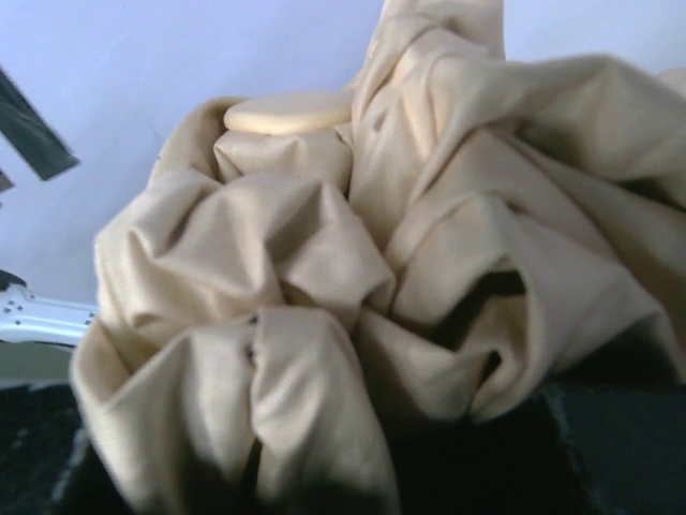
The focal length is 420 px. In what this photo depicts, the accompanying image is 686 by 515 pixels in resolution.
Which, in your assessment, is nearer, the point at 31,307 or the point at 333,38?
the point at 31,307

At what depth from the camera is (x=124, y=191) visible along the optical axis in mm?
721

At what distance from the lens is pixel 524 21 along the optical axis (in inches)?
25.35

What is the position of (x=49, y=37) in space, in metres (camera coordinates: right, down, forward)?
(-0.408, -0.311, 0.578)

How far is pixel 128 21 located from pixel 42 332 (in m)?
0.453

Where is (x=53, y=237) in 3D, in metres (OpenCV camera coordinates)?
(-0.492, -0.039, 0.704)

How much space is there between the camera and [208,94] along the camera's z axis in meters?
0.709

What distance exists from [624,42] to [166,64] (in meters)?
0.647

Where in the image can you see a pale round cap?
(287, 111)

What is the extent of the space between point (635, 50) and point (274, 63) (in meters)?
0.538

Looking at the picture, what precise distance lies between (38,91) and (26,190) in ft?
0.506

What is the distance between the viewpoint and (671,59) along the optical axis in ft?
1.501

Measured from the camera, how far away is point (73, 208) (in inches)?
27.37

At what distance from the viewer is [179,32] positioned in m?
0.646

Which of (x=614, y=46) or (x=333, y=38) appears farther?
(x=333, y=38)

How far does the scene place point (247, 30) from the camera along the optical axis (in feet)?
2.261

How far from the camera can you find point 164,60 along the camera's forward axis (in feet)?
2.150
